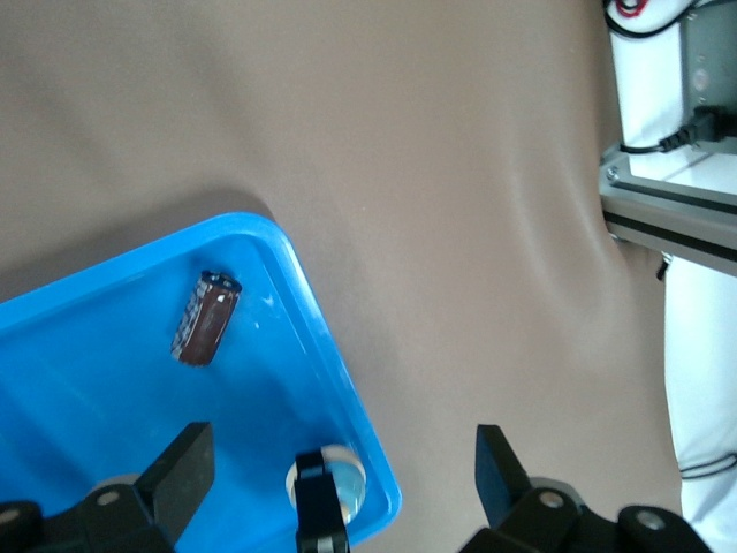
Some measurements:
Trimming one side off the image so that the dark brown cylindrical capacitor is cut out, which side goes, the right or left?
left

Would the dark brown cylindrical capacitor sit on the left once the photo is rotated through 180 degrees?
no

